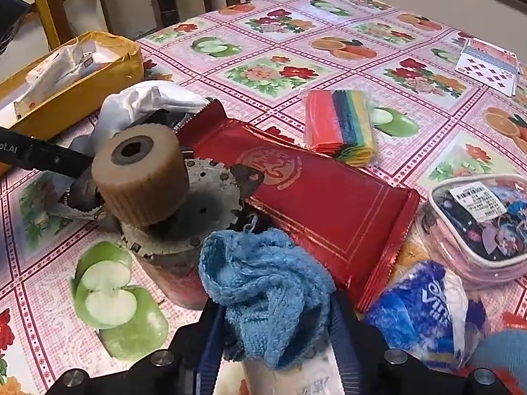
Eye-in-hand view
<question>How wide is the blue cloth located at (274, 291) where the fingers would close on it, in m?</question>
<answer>0.042 m or so.</answer>
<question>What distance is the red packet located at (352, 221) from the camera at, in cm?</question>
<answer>16.0 cm, roughly.</answer>
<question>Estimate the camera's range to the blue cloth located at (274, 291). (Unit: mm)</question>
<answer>Its depth is about 103 mm.</answer>
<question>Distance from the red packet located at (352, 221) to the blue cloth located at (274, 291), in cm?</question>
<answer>approx 7.4 cm</answer>
